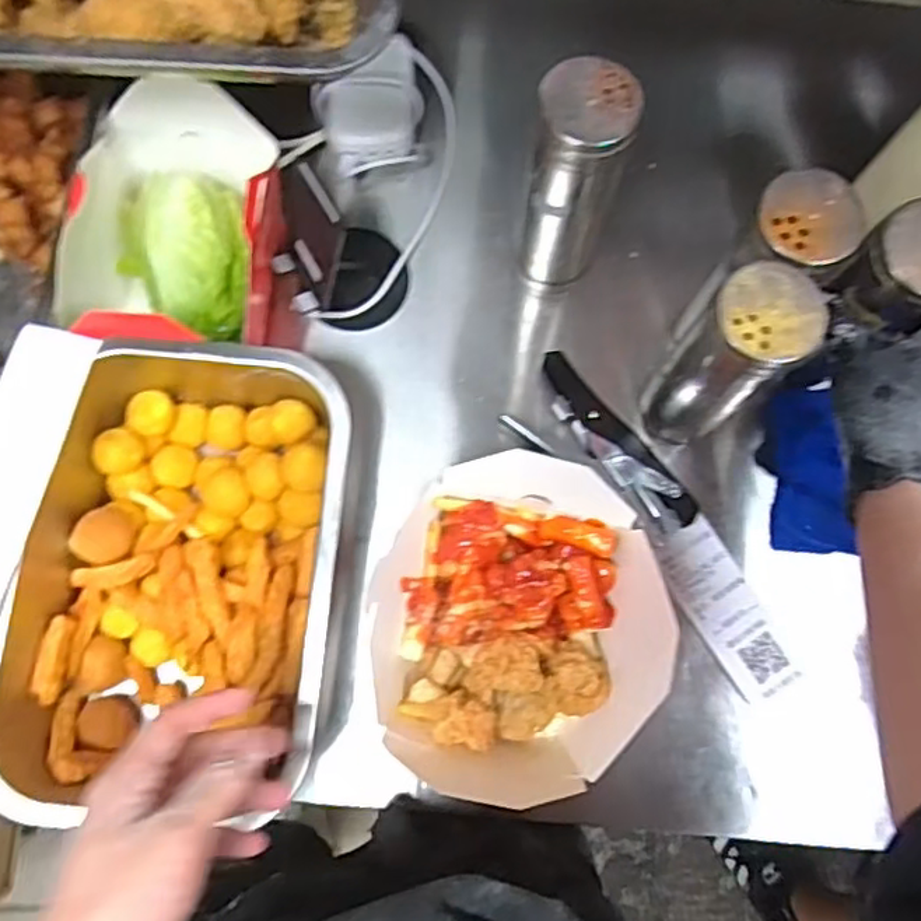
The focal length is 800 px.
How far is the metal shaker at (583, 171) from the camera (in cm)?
57.8
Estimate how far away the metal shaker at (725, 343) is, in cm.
54.5
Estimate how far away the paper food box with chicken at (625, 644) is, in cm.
53.9
